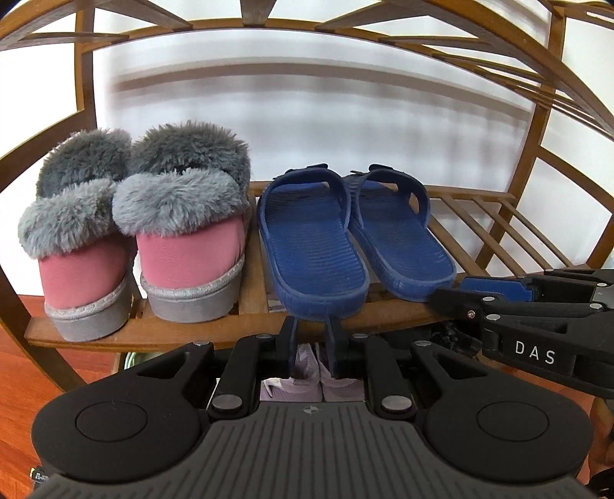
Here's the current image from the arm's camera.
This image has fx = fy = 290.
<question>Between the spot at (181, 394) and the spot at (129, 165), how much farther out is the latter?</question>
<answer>~104 millimeters</answer>
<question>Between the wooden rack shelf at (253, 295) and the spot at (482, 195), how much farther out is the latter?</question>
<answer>~218 millimeters</answer>
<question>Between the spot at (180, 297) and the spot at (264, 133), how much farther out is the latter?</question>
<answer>~194 millimeters</answer>
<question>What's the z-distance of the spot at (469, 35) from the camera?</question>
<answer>~289 millimeters</answer>
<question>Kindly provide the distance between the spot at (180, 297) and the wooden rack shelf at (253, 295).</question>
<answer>~58 millimeters</answer>
